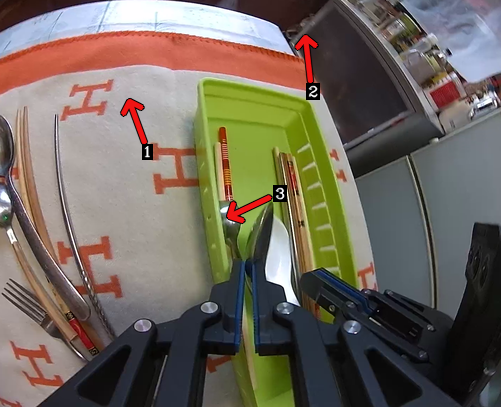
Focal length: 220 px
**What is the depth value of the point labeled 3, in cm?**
16.3 centimetres

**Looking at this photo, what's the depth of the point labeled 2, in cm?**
67.4 centimetres

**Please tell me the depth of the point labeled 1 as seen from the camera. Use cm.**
15.9 centimetres

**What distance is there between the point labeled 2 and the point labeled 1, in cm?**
84.6 centimetres

